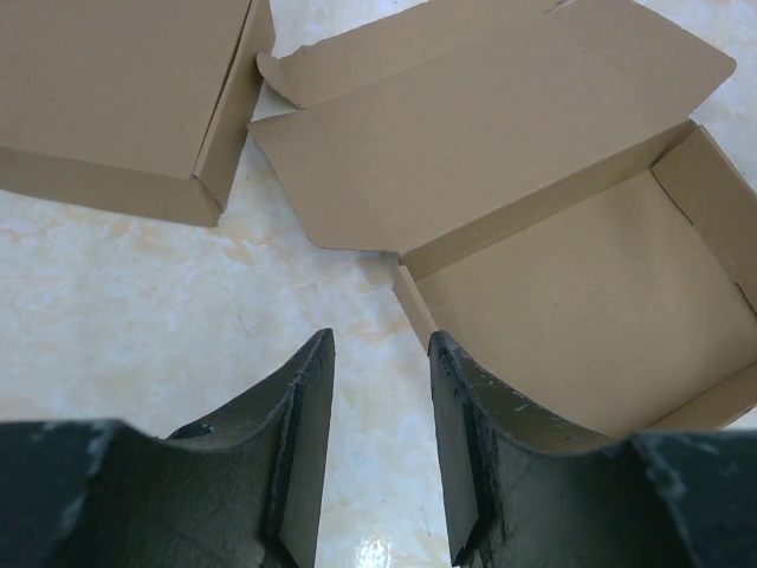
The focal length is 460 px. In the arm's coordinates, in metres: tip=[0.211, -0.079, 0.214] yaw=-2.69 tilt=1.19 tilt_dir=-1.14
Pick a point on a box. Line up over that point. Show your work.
Box: at (130, 95)
Going straight down, the gripper lands at: (382, 397)
Error right in the image ≈ -0.183 m
Error up in the image ≈ 0.205 m
Image right, in the arm's axes = (cos(yaw), sin(yaw)) = (cos(-2.69), sin(-2.69)) = (-0.900, -0.436)
Image up, in the arm's axes = (-sin(yaw), cos(yaw)) = (0.436, -0.900)
Move = error right · image right + error up · image up = -0.183 · (-0.900, -0.436) + 0.205 · (0.436, -0.900) = (0.254, -0.105) m
Goal = tip + move = (0.211, -0.079) + (0.254, -0.105) = (0.465, -0.184) m
Length of the move = √(0.254² + (-0.105)²) = 0.275 m
Already lined up (within 0.02 m)? 0.275 ≥ 0.02, so no
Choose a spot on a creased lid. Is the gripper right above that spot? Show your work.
Creased lid: at (438, 118)
Going straight down, the gripper lands at: (382, 397)
Error right in the image ≈ 0.044 m
Error up in the image ≈ 0.212 m
Image right, in the arm's axes = (cos(yaw), sin(yaw)) = (cos(-2.69), sin(-2.69)) = (-0.900, -0.436)
Image up, in the arm's axes = (-sin(yaw), cos(yaw)) = (0.436, -0.900)
Move = error right · image right + error up · image up = 0.044 · (-0.900, -0.436) + 0.212 · (0.436, -0.900) = (0.053, -0.210) m
Goal = tip + move = (0.211, -0.079) + (0.053, -0.210) = (0.264, -0.289) m
Length of the move = √(0.053² + (-0.210)²) = 0.217 m
Lined up (within 0.02 m)? 0.217 ≥ 0.02, so no
